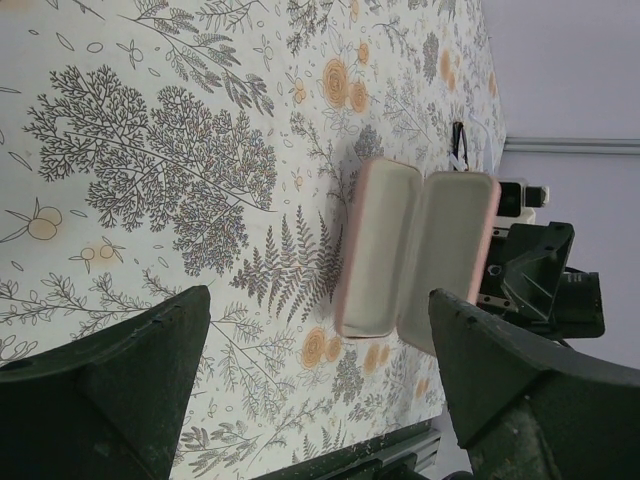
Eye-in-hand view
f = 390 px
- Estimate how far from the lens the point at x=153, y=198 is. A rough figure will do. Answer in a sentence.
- The camera sees the point at x=153, y=198 at a depth of 0.21 m.
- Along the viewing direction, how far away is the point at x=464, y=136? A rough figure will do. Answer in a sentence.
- As far as I can tell, the point at x=464, y=136 is 0.66 m from the camera.
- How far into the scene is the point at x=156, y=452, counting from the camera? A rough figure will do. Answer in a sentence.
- From the lens, the point at x=156, y=452 is about 0.10 m away.
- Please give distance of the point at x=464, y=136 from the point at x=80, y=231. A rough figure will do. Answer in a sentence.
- Measured in 3D, the distance from the point at x=464, y=136 to the point at x=80, y=231 is 0.62 m.
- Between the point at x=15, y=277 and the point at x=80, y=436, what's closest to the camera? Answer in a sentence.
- Between the point at x=15, y=277 and the point at x=80, y=436, the one that comes first in depth is the point at x=80, y=436.
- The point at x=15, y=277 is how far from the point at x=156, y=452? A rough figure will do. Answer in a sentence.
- distance from the point at x=156, y=452 to the point at x=15, y=277 is roughly 0.11 m
